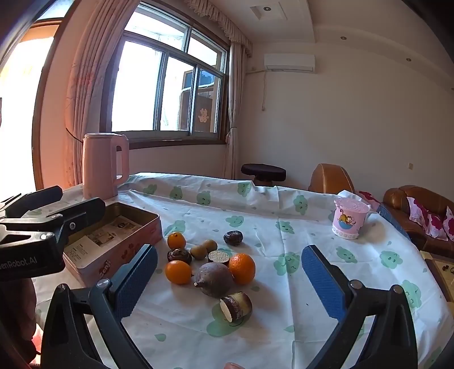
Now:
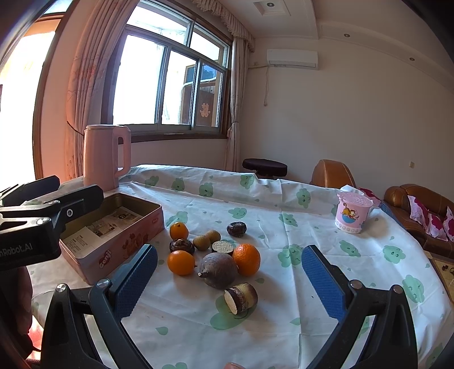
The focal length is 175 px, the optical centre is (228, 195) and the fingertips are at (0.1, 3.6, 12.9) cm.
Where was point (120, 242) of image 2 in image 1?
[119, 252]
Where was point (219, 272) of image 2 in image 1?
[215, 282]
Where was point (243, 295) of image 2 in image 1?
[237, 304]
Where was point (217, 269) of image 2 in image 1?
[212, 279]
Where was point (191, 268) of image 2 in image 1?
[188, 277]
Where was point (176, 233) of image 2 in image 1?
[174, 242]
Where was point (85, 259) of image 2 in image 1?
[86, 269]
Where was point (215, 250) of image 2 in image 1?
[211, 260]
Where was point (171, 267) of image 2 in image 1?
[168, 276]
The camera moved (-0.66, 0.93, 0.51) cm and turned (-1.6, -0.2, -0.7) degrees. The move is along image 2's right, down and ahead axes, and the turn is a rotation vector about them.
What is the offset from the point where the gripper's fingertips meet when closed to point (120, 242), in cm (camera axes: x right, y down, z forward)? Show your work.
In image 1: (119, 252)
Lens distortion: too large to triangulate
Depth by eye ~ 21.5 cm
Right of the camera ~ -16.1 cm
Down from the camera ~ 7.0 cm
Offset = (right, down, depth) - fingertips = (-16.1, 7.0, 21.5) - (0.1, 3.6, 12.9) = (-16.2, 3.4, 8.6) cm
Would the fingertips close on that exact spot? no
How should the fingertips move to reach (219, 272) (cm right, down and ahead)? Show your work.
In image 1: (215, 282)
Lens distortion: small
Without the rotation = (215, 282) rotated by (1.6, 0.2, 0.7) degrees = (215, 276)
Disparity in x = 215 - 219 = -4 px, too small to triangulate
Depth by eye ~ 19.3 cm
Right of the camera ~ -1.1 cm
Down from the camera ~ 9.1 cm
Offset = (right, down, depth) - fingertips = (-1.1, 9.1, 19.3) - (0.1, 3.6, 12.9) = (-1.2, 5.5, 6.4) cm
Would the fingertips close on that exact spot? no
